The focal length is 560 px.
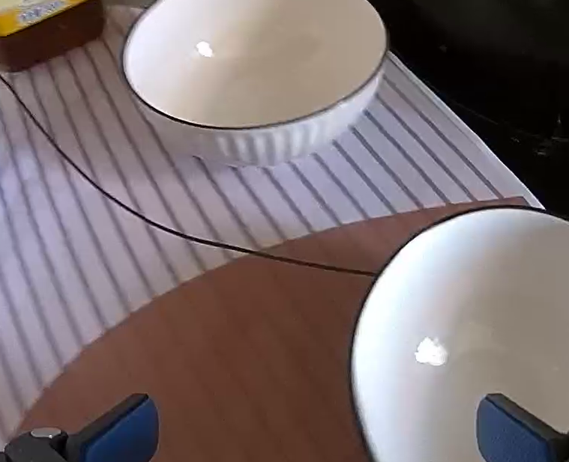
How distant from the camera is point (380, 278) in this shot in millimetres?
172

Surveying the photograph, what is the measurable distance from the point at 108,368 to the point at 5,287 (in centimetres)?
7.1

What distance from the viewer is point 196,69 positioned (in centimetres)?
26.9

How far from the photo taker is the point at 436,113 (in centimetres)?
29.0

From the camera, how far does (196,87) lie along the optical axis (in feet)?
0.879

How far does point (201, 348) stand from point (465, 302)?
0.109 meters

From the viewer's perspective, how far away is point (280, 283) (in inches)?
9.52

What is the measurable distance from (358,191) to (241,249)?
6.3 cm

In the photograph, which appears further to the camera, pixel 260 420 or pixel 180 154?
pixel 180 154

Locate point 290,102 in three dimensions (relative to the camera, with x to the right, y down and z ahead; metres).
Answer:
(0.003, -0.063, 0.270)

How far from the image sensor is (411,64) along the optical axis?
338 mm

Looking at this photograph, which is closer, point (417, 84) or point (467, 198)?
point (467, 198)

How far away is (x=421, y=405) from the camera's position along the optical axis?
178 mm

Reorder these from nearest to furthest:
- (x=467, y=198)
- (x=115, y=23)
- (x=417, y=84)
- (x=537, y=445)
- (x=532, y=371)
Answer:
(x=537, y=445) < (x=532, y=371) < (x=467, y=198) < (x=417, y=84) < (x=115, y=23)

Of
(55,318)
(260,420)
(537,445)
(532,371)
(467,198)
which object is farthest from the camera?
(467,198)

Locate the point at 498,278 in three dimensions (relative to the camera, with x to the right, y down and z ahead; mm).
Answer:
(76, 16, 189)

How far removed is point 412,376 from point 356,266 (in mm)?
74

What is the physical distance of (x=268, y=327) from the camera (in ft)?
0.758

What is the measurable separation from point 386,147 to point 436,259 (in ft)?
0.359

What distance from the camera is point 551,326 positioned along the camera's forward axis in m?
0.187

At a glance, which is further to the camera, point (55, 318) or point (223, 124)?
point (223, 124)

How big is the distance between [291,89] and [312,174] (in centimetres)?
4.4

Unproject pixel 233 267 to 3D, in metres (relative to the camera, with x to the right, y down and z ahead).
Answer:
(-0.023, 0.016, 0.246)
